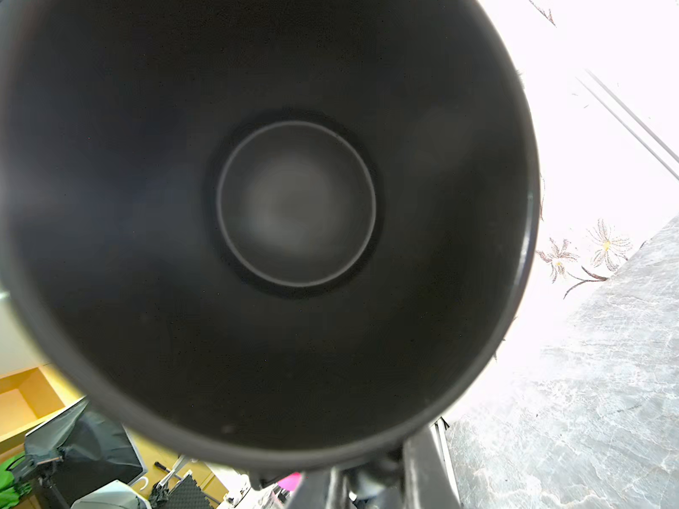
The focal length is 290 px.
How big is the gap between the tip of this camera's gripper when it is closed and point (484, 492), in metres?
0.475

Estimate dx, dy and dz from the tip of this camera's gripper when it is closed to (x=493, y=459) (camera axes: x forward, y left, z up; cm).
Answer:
(35.0, -23.8, -26.2)

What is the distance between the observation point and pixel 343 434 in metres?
0.063

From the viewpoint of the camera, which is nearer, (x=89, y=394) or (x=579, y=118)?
(x=89, y=394)

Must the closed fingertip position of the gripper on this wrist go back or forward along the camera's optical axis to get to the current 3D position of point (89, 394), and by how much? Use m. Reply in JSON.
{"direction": "back", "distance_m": 0.041}

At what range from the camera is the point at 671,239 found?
1.523 ft

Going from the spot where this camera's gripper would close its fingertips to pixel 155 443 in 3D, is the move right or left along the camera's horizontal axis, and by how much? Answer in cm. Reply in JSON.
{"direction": "left", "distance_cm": 4.2}

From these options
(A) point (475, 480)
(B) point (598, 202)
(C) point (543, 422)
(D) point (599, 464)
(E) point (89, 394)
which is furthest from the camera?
(B) point (598, 202)

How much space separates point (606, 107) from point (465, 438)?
72.7 centimetres

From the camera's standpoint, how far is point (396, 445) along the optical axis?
60 mm

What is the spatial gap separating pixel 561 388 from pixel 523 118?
54.4 centimetres

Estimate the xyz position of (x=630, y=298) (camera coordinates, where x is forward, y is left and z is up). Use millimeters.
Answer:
(447, -511, -73)

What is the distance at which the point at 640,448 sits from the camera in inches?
11.22

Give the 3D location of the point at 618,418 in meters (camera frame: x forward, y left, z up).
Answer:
(0.326, -0.350, -0.194)

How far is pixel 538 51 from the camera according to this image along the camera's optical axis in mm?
593

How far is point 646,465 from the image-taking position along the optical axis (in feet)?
0.884

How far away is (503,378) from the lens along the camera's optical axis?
577 mm

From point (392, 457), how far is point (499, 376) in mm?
656

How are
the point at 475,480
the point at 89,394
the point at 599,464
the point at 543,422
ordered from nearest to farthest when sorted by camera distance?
1. the point at 89,394
2. the point at 599,464
3. the point at 543,422
4. the point at 475,480

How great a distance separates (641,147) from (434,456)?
2.807 ft

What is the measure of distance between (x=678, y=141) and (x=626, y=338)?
17.31 inches

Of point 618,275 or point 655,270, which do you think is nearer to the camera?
point 655,270

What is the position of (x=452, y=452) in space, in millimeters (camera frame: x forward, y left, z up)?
(540, -220, -356)

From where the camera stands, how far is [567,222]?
594 millimetres

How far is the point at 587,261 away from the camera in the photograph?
0.584m

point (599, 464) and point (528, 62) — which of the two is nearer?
point (599, 464)

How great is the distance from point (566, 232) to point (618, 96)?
295 mm
